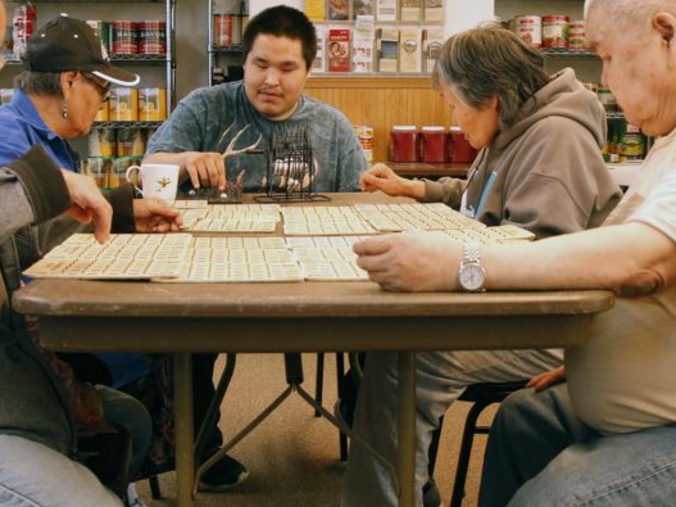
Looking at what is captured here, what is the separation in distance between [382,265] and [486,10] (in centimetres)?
494

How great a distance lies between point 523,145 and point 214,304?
1238 mm

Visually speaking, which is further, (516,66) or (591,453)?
(516,66)

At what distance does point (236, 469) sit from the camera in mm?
2953

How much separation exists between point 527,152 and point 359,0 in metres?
3.81

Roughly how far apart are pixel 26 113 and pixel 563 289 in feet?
5.16

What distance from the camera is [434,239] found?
3.98 feet

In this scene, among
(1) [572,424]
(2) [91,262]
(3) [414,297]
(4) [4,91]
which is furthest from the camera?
(4) [4,91]

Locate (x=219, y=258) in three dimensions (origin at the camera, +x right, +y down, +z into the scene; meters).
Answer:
(-0.18, 0.01, 1.49)

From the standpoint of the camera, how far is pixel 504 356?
200 cm

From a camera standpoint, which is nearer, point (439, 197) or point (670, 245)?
point (670, 245)

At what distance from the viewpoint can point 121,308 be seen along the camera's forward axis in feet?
3.69

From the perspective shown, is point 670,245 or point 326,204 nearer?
point 670,245

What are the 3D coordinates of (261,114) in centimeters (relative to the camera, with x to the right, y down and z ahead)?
(-26, -47, 331)

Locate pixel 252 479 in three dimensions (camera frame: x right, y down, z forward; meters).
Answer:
(-0.26, 0.68, 2.97)

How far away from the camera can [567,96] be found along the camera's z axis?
224 cm

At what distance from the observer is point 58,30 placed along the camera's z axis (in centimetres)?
239

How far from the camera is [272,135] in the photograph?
10.7 feet

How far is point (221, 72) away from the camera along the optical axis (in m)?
6.41

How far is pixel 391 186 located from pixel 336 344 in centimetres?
173

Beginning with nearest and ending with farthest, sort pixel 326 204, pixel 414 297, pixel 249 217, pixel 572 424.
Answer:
pixel 414 297 → pixel 572 424 → pixel 249 217 → pixel 326 204

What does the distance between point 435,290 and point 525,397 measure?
0.63 m

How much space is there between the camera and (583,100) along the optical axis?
2.24m
